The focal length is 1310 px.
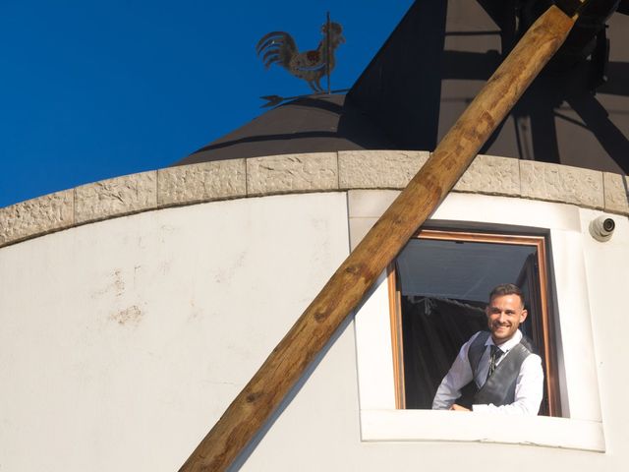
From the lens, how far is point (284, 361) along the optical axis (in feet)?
36.1

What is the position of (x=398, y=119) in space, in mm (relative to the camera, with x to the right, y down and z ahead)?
(1039, -1441, 16203)

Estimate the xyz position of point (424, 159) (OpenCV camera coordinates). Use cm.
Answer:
(104, -73, 1247)

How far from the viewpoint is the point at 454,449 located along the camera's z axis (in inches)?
454

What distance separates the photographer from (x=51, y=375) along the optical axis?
12.2 metres

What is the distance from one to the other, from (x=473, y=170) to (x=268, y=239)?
2.06 meters

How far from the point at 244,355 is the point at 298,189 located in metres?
1.68

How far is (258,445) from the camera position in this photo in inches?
452

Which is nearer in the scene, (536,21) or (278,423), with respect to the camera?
(278,423)

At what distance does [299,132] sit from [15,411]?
5.22 m

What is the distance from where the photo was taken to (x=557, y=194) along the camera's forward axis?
41.6 ft

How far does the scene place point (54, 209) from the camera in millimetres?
12742

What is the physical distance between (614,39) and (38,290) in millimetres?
7745

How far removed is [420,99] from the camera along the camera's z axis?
51.0 feet

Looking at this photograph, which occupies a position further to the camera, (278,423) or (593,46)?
(593,46)

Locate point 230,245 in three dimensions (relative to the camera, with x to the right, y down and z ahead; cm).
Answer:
(-79, 9, 1224)

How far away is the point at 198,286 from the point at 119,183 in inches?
54.6

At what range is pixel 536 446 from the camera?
1170 centimetres

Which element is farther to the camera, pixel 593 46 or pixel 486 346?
pixel 593 46

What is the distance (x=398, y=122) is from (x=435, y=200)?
447 centimetres

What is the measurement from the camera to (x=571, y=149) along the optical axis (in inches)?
583
